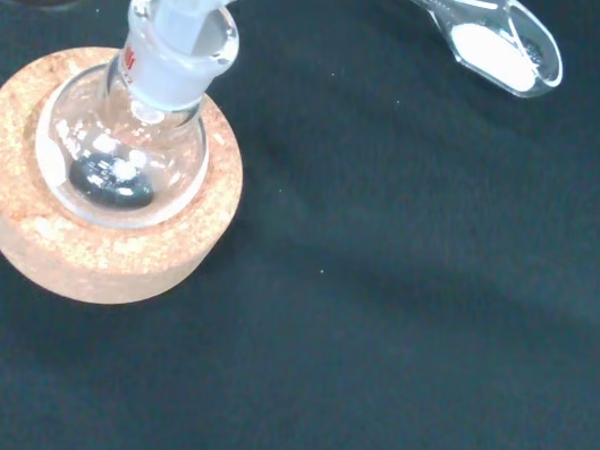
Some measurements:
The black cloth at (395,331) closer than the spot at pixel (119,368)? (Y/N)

N

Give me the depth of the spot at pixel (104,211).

0.198m

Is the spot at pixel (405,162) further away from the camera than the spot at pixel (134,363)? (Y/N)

Y

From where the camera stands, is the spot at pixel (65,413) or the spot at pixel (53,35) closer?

the spot at pixel (65,413)

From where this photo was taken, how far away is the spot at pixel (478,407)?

0.263m

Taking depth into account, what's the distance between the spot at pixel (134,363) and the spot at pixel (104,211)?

0.052m

